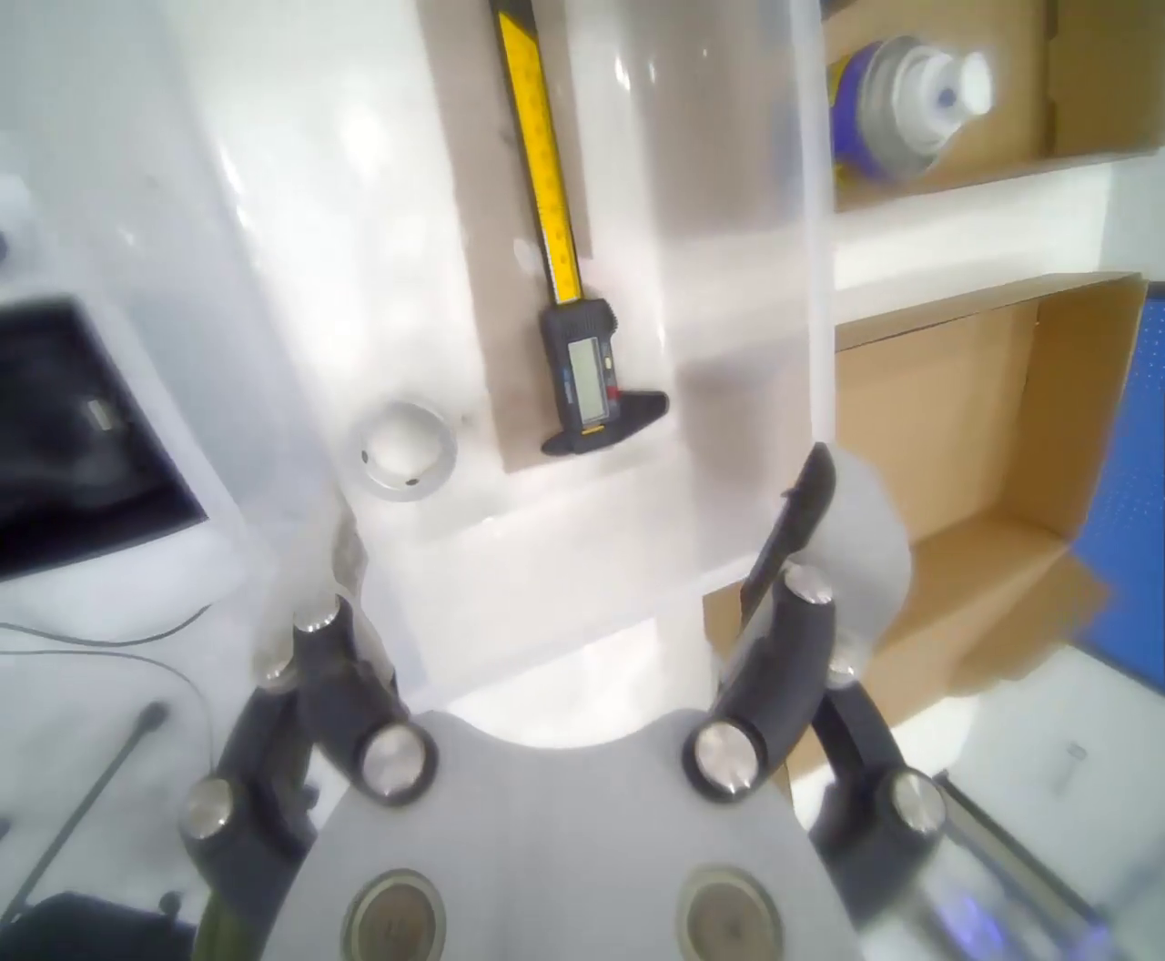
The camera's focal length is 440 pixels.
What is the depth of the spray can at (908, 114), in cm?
11.8
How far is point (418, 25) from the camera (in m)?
0.157
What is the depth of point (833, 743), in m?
0.078
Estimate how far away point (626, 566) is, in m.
0.281
